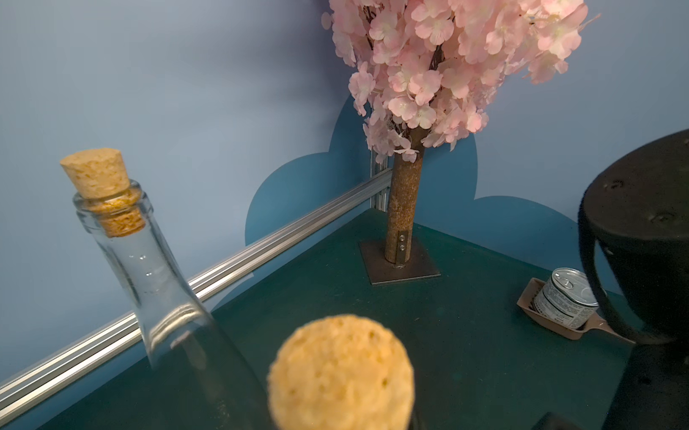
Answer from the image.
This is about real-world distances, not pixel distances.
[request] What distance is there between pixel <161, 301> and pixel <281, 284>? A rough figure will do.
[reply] That's roughly 16 inches.
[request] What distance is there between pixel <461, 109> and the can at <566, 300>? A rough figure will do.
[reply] That's roughly 12 inches.
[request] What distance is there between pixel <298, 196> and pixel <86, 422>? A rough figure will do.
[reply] That's roughly 18 inches.
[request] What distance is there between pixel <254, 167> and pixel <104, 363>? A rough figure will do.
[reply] That's roughly 13 inches.
